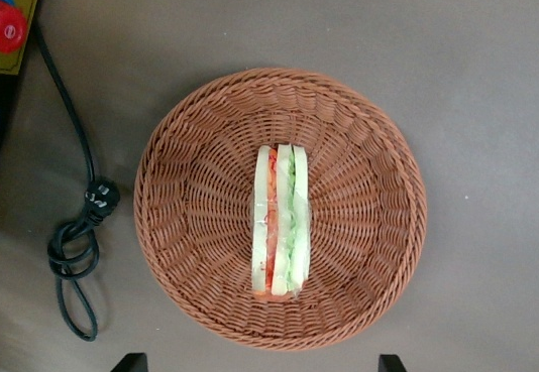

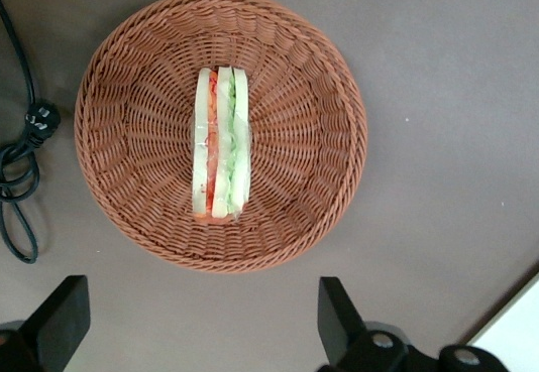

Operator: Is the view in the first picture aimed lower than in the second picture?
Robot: No.
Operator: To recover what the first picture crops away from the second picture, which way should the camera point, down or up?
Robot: Down.
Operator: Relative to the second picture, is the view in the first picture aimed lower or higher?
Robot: Higher.
